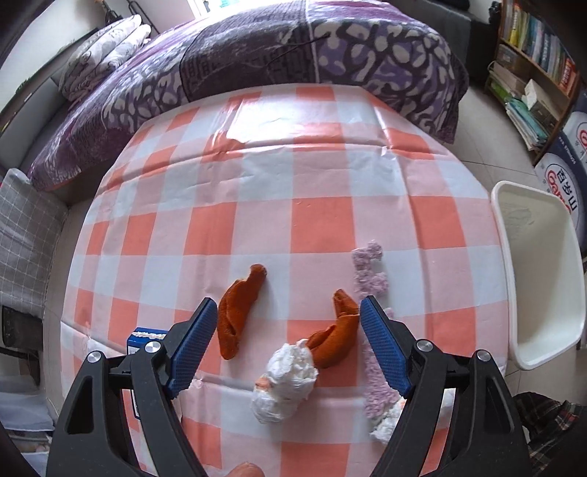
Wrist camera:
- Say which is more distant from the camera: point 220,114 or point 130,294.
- point 220,114
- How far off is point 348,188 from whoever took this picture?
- 0.21 metres
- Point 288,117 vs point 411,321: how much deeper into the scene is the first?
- 0.10 metres
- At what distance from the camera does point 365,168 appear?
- 0.21 metres
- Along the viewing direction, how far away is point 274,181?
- 0.22 metres
